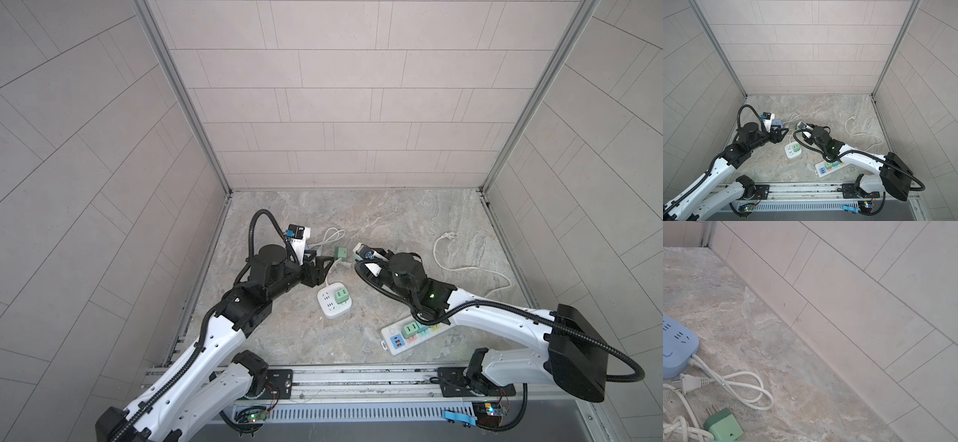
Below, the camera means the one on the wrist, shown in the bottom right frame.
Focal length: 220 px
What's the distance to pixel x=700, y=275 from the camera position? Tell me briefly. Seen from the camera, pixel x=700, y=275 lies at a depth of 54.3 cm.
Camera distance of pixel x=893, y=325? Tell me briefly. In this image, the depth of pixel x=893, y=325 is roughly 54.6 cm.
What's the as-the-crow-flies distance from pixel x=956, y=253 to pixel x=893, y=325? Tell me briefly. Between pixel x=956, y=253 and pixel x=893, y=325, the distance is 14.0 cm.
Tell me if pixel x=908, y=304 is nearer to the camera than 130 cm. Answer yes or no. yes
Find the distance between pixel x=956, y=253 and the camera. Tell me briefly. Relative to the camera, pixel x=956, y=253 sits at a depth of 48.8 cm.
